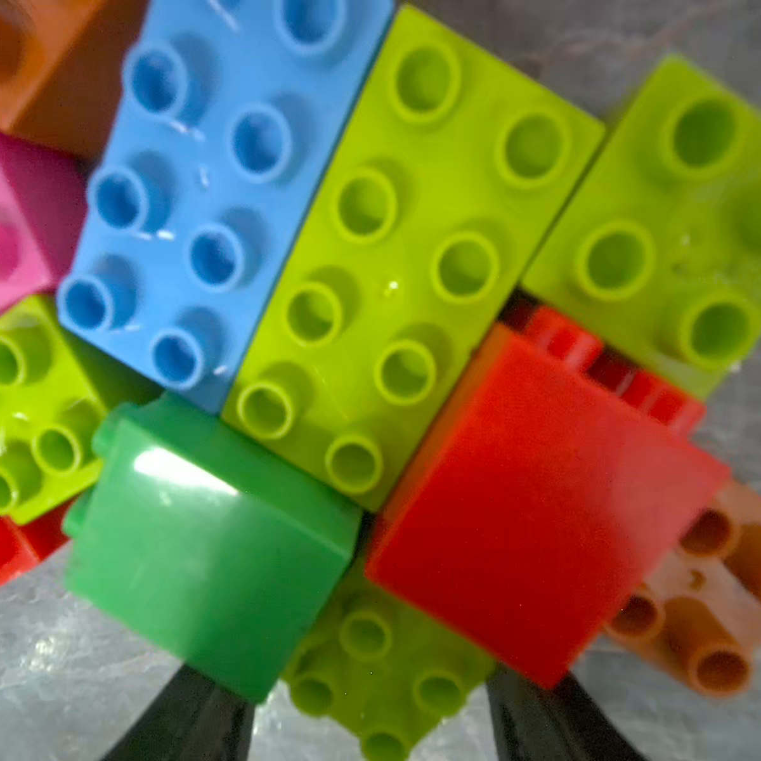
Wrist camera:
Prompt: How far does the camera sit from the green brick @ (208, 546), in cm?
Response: 6.3 centimetres or so.

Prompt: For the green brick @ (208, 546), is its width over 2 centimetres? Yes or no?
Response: Yes

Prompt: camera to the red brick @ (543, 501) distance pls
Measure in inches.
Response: Maybe 2.2 inches.

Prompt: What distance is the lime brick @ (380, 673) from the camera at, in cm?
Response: About 7.5 centimetres.

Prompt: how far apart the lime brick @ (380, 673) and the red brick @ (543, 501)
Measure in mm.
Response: They're about 44 millimetres apart.

